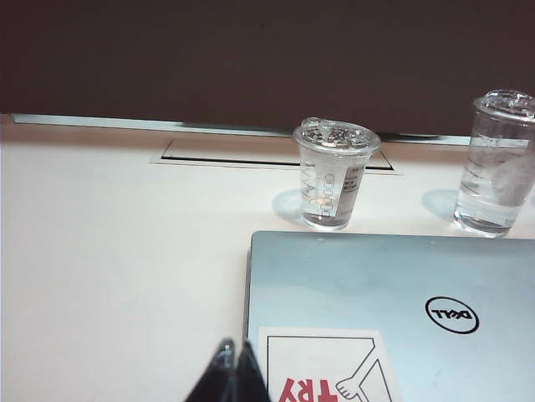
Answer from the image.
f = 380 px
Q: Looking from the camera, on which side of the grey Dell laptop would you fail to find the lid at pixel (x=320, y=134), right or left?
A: right
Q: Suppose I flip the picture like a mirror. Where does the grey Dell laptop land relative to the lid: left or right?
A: left
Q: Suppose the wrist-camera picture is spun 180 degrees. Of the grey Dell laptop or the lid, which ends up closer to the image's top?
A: the grey Dell laptop
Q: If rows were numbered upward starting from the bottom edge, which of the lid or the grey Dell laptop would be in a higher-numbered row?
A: the lid
